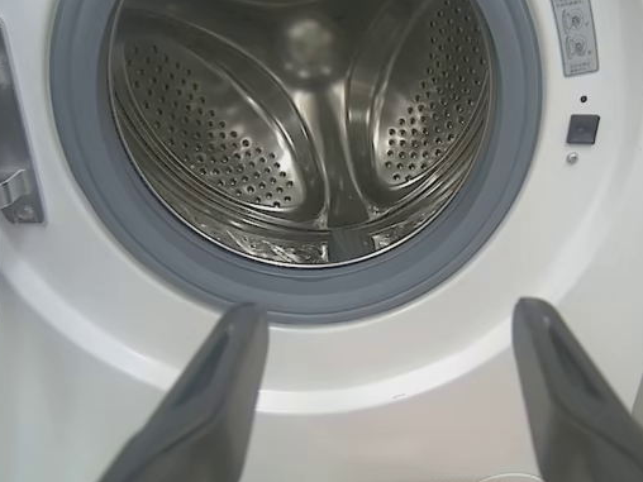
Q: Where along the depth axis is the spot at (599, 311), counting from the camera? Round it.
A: 19 in
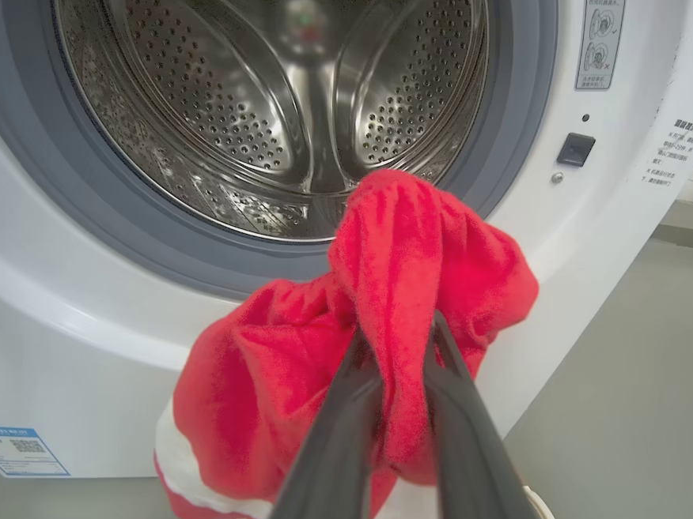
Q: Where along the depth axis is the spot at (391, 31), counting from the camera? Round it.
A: 20 in
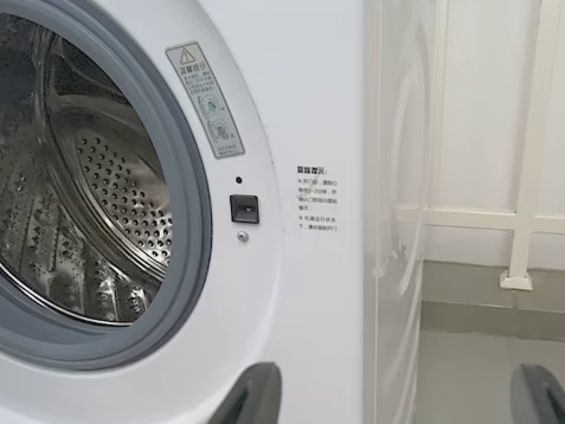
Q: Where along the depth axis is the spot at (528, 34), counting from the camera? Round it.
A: 45 in
